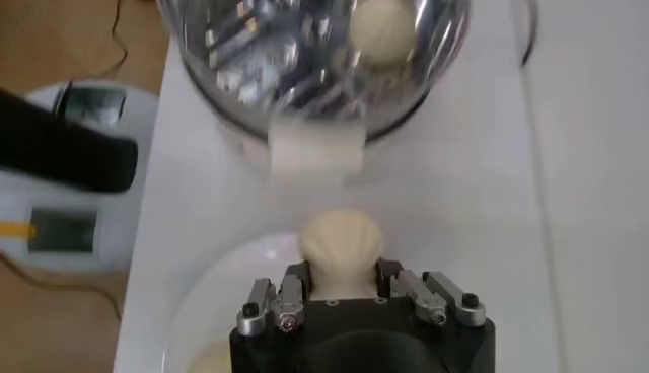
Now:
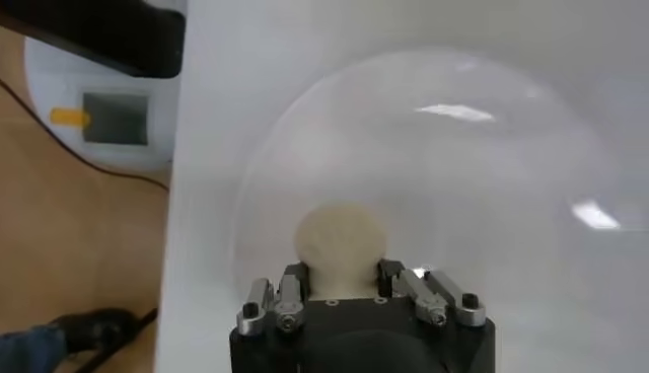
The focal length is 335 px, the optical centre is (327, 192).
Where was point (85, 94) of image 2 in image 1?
[34, 209]
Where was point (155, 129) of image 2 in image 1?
[101, 238]
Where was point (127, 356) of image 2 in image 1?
out of view
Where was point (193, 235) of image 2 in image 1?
[136, 357]
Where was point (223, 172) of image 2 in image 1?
[161, 310]
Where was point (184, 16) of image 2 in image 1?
[134, 141]
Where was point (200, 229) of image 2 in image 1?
[142, 352]
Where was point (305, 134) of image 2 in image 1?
[217, 283]
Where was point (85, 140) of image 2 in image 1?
[29, 250]
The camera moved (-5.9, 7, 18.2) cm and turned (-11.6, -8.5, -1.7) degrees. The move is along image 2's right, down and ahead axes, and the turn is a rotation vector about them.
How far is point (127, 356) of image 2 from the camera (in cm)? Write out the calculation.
Match in image 1: out of view, so can't triangulate
Depth ~ 102.7 cm
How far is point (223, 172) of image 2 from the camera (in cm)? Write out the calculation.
Match in image 1: (161, 310)
Lens distortion: small
Corrected for the turn = (161, 310) rotated by (11.6, 8.5, 1.7) degrees = (223, 230)
Disparity in y = 230 - 172 = 58 px
Pixels from centre = 230 - 192 = 38 px
Depth = (focal length * move down - pixels from centre * move ahead) / disparity = (335 * 7 - 38 * 18.2) / 58 = (2345 - 691.6) / 58 = 1653.4 / 58 = 28.5 cm
